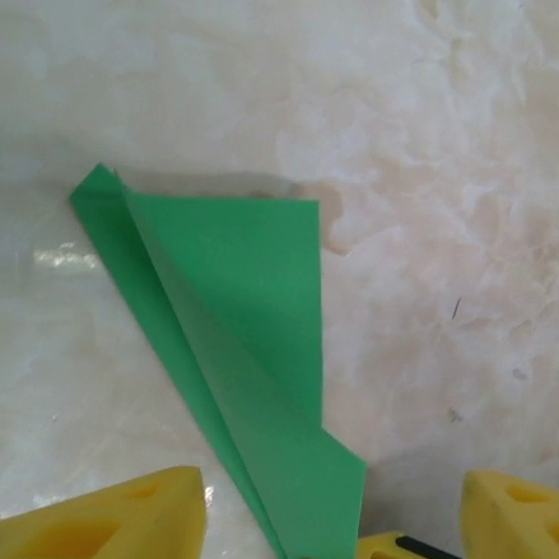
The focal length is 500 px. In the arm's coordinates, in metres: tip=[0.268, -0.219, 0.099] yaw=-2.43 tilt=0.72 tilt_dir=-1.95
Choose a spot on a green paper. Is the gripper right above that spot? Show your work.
Green paper: pixel (215, 274)
Where the gripper would land: (167, 384)
Offset right in the image ≈ 0.017 m
Offset up in the image ≈ 0.035 m
Image right, in the arm's axes = (cos(yaw), sin(yaw)) = (cos(-2.43), sin(-2.43)) = (-0.757, -0.653)
Image up, in the arm's axes = (-sin(yaw), cos(yaw)) = (0.653, -0.757)
Move = offset right * image right + offset up * image up = 0.017 * (-0.757, -0.653) + 0.035 * (0.653, -0.757) = (0.010, -0.038) m
Goal = tip + move = (0.268, -0.219) + (0.010, -0.038) = (0.278, -0.257) m
Length of the move = sqrt(0.010^2 + (-0.038)^2) = 0.039 m
Lined up (within 0.02 m)? 0.039 >= 0.02, so no
